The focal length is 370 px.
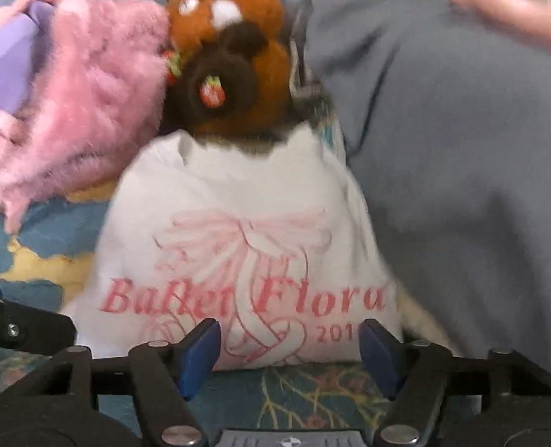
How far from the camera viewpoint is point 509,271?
13.3cm

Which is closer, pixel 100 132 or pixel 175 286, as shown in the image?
pixel 175 286

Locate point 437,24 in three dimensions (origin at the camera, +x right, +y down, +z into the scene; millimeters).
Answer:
(120, -153, 232)

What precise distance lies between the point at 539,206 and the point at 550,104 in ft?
0.17

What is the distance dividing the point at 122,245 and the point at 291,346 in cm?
11.3

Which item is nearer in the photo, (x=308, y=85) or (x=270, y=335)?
(x=270, y=335)

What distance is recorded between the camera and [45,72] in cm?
28.0

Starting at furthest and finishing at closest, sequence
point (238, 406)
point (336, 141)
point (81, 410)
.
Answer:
point (336, 141)
point (238, 406)
point (81, 410)

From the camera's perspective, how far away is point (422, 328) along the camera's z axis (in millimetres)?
181

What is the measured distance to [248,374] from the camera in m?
0.18

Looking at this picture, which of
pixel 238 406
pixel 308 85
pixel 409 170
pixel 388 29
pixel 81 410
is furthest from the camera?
pixel 308 85

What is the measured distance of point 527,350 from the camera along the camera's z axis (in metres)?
0.12

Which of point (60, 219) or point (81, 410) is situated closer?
point (81, 410)

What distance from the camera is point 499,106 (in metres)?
0.15

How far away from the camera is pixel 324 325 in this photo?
17.7cm

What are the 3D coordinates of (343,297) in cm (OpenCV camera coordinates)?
(3.5, 3.8, 18.7)

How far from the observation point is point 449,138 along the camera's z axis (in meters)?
0.19

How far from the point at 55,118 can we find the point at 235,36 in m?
0.21

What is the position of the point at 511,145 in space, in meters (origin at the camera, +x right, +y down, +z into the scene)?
(0.105, -0.036, 0.139)

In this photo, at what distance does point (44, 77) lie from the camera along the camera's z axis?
0.918 feet

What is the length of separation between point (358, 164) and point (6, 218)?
300 millimetres

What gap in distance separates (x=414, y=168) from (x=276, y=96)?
21.6cm
